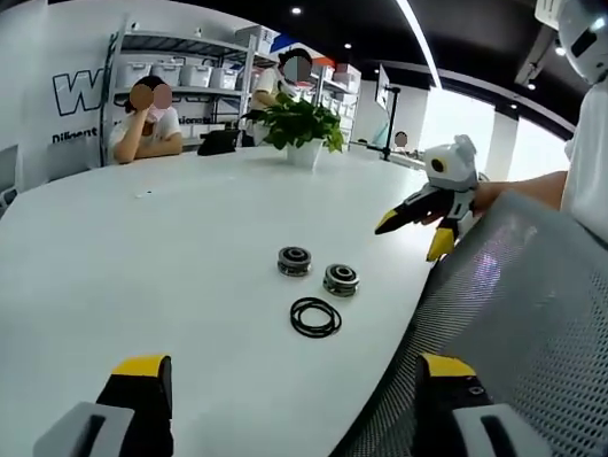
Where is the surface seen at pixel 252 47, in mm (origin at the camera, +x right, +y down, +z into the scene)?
(-568, -2074, 2157)

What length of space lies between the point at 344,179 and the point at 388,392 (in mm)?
794

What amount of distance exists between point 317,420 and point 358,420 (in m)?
0.032

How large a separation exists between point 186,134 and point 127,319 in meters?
2.660

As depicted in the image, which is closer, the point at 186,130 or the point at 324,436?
the point at 324,436

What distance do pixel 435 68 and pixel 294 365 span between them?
16.937 ft

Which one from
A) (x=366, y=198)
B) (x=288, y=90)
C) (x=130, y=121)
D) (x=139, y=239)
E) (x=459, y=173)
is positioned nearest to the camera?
(x=459, y=173)

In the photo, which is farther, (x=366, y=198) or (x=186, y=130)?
(x=186, y=130)

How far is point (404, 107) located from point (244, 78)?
4.266 m

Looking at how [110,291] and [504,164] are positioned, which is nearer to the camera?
[110,291]

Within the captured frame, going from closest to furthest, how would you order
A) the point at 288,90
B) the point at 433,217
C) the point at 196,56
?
the point at 433,217
the point at 288,90
the point at 196,56

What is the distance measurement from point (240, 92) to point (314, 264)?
103.68 inches

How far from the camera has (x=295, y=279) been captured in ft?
0.947

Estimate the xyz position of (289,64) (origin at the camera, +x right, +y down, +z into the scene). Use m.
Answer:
(-0.104, -1.224, 1.511)

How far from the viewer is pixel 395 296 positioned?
281 mm

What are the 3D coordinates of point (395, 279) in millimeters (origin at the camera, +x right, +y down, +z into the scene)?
(128, 70, 317)

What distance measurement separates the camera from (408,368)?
0.188m

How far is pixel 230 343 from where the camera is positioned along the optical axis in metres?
0.189

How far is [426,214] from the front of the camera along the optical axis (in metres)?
0.352

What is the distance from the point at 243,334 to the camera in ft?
0.660

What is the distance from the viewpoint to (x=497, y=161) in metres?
3.977

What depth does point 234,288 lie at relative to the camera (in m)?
0.257

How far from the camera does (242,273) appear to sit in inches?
11.18
